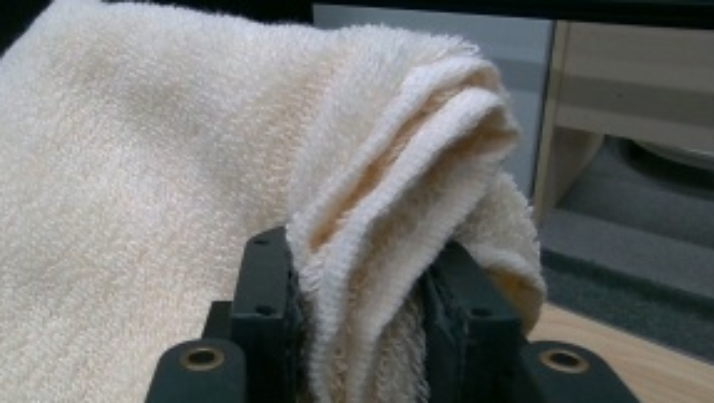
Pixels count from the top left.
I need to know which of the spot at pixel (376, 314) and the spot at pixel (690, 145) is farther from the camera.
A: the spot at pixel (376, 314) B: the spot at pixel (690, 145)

B

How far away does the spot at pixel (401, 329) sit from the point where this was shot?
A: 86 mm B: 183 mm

A

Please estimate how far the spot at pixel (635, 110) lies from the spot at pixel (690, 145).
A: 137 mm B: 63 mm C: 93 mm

A

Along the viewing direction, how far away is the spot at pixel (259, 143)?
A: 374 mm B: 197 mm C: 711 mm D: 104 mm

D

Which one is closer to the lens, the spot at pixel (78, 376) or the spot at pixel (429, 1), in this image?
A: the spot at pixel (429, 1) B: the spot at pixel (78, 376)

B

